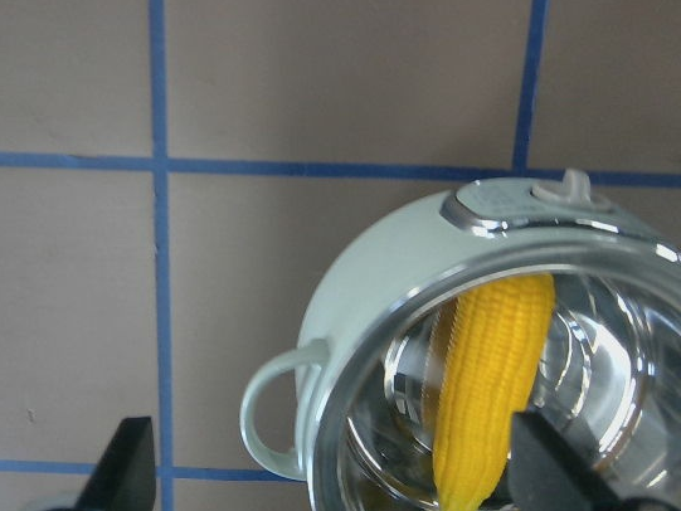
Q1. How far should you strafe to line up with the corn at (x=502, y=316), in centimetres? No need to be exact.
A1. Close to 10 centimetres right.

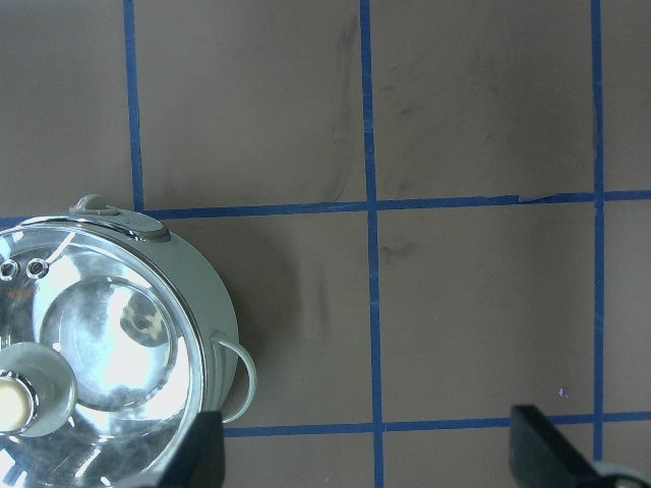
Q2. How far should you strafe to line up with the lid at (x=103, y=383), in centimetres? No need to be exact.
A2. Close to 22 centimetres left.

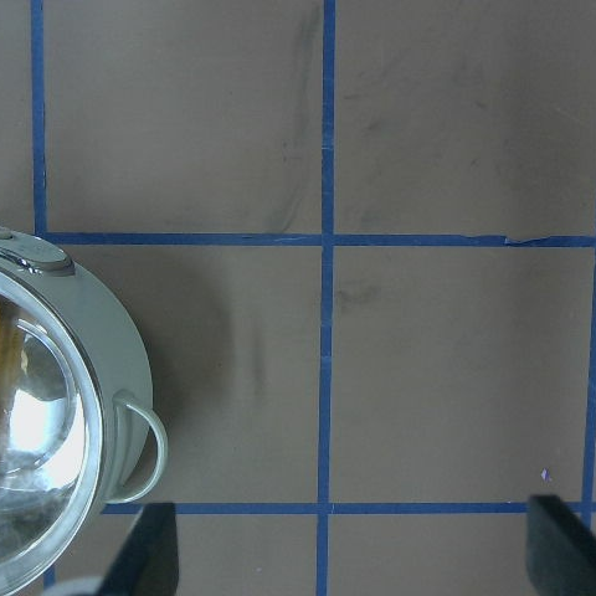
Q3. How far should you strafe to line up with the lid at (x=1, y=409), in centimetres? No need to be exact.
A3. Close to 24 centimetres left.

